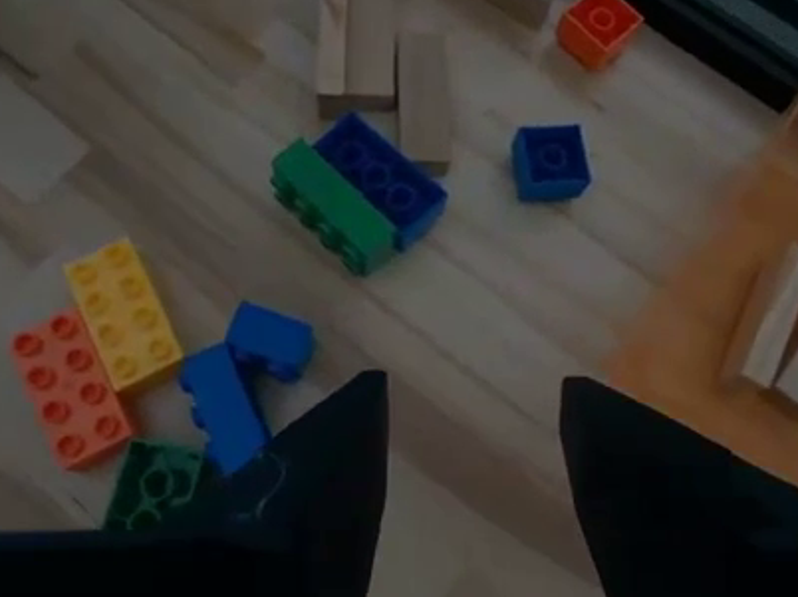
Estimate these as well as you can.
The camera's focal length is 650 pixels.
the yellow brick at (122, 310) physical width	32 mm
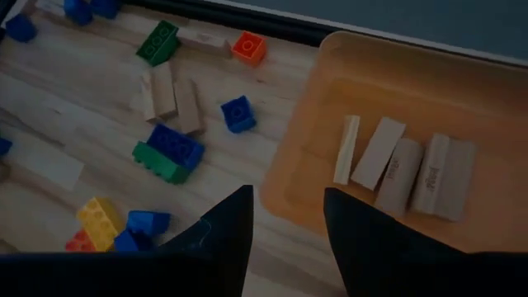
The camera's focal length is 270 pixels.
the long wooden block at (369, 169) physical width	24 mm
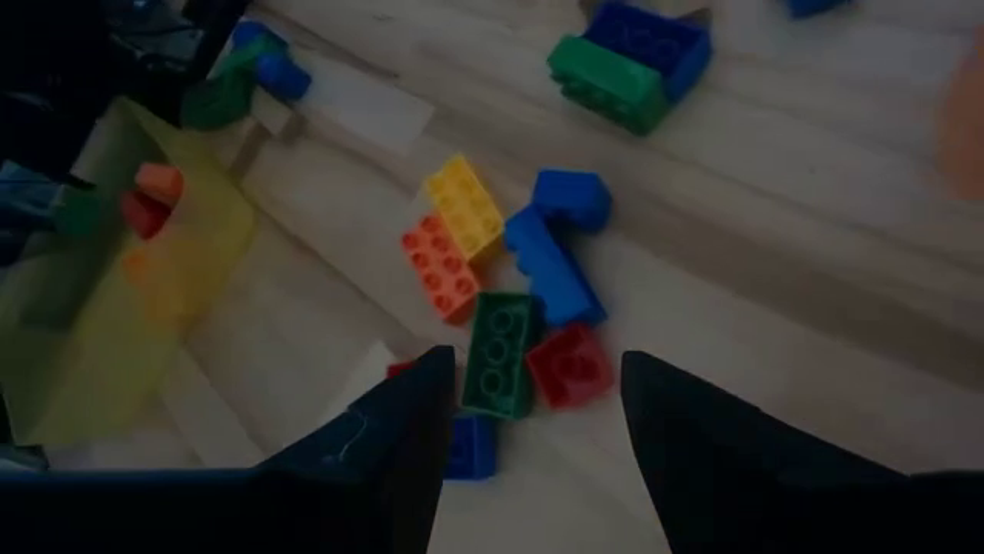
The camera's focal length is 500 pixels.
the green brick at (609, 83) physical width	33 mm
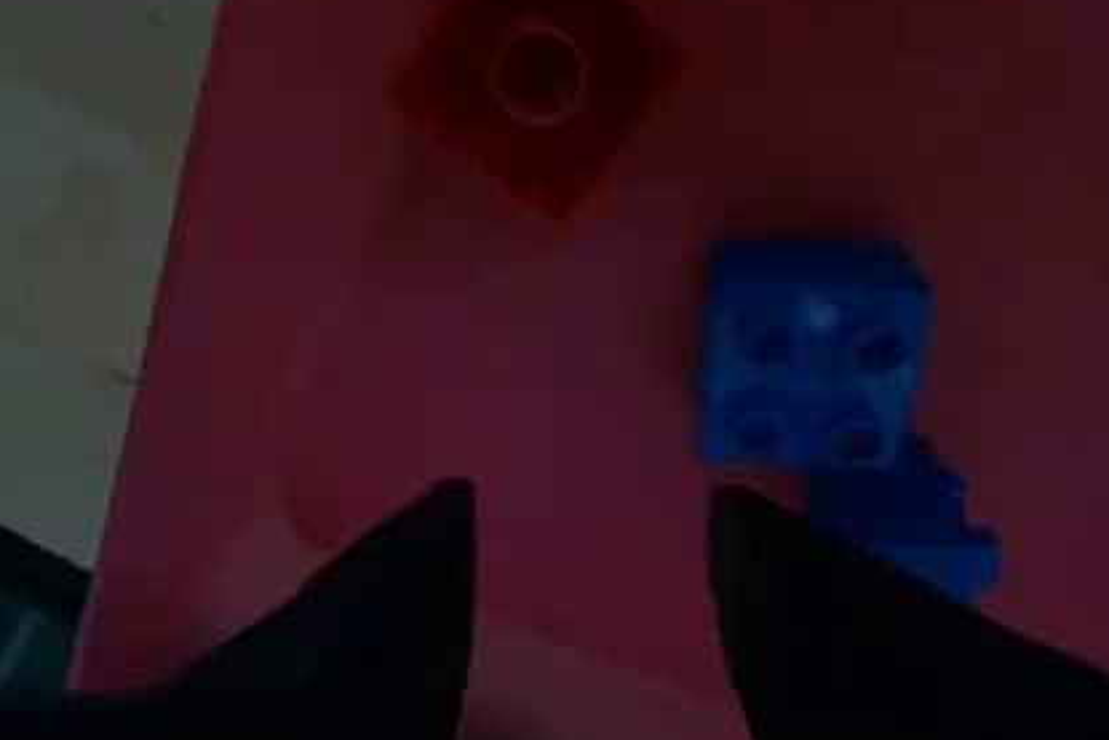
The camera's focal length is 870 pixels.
the small blue brick at (816, 303) physical width	31 mm
